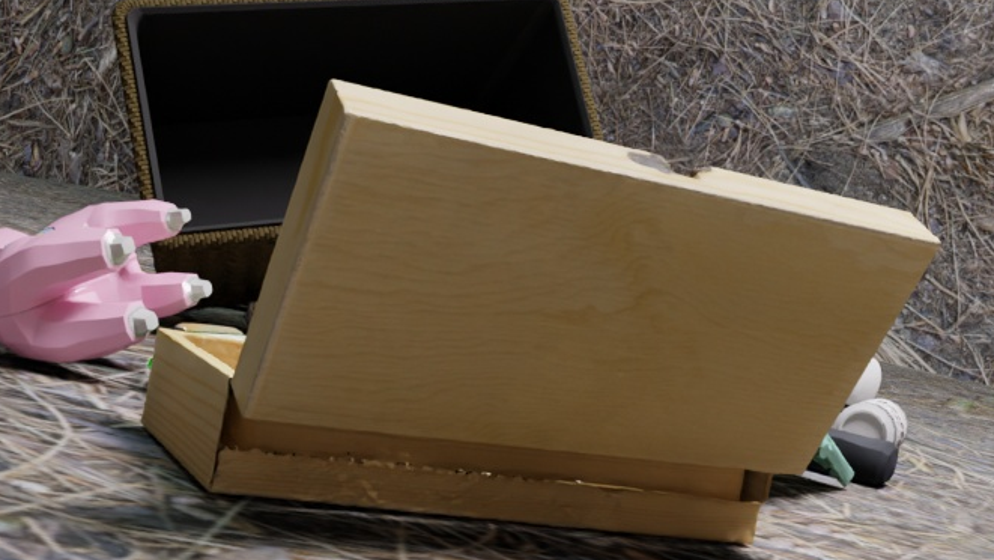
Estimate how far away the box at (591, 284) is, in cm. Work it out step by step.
Endpoints: (168, 334), (793, 475)
Physical size ~ 25.9 cm
Size in the image = sqrt((793 - 168)**2 + (475 - 334)**2) = 641 px
Focal length ~ 1380 px
Depth = focal length * physical size / size in the image = 1380 * 25.9 / 641 = 55.8 cm
